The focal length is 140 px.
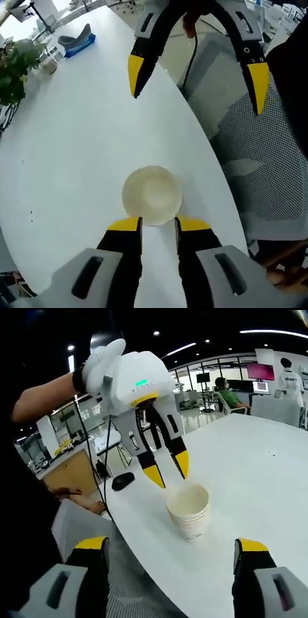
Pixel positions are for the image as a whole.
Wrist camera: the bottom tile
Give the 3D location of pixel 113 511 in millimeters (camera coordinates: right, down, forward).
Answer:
(-139, 155, 414)

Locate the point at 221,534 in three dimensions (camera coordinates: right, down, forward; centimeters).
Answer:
(14.8, 15.7, 24.3)

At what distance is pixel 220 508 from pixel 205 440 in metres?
0.449

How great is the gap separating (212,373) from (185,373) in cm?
125.5

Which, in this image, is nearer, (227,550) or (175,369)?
(227,550)

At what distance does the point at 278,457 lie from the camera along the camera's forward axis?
0.374 meters

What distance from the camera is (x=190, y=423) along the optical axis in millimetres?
3569

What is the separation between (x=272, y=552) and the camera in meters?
0.147

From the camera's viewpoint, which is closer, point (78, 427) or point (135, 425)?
point (135, 425)

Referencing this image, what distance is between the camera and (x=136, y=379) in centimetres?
10.2

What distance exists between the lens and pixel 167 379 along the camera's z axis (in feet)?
0.355

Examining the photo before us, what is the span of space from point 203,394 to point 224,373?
1448 mm

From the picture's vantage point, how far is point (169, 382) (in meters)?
0.110

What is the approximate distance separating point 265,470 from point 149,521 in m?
0.423

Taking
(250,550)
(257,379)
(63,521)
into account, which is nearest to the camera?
(250,550)

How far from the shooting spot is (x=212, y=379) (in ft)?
14.491

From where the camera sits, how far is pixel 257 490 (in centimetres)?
30.0

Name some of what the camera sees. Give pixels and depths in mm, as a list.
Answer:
- paper cups (188,510): 211 mm
- white counter (285,483): 268 mm
